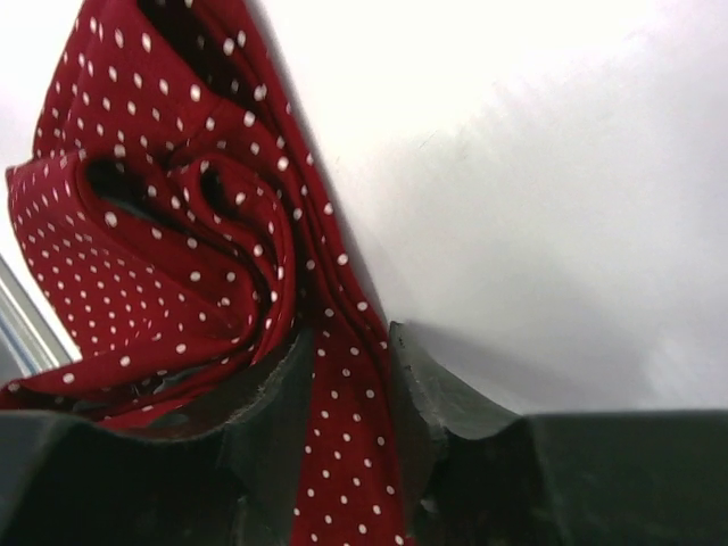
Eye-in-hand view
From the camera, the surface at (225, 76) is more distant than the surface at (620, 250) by 0.038 metres.
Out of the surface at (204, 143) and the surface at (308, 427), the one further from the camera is the surface at (308, 427).
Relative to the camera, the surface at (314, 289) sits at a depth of 0.149 metres.
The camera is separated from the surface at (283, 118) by 0.138 metres.
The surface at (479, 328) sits 0.131 metres from the camera.
